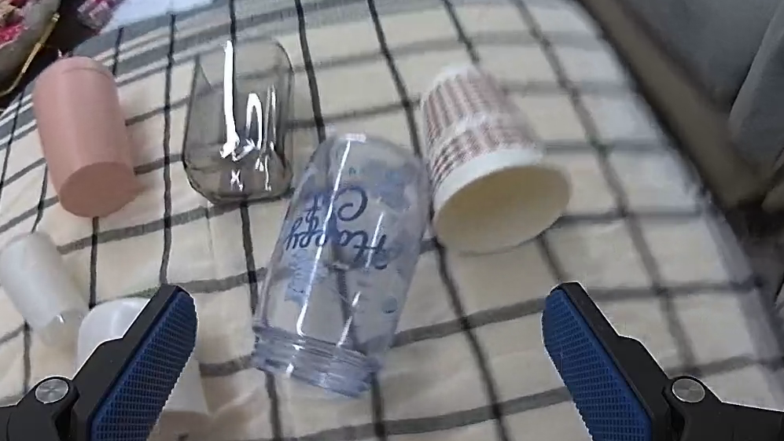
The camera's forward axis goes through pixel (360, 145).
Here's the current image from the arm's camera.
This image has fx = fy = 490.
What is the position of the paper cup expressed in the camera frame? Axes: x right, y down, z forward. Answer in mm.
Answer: (52, 5, 216)
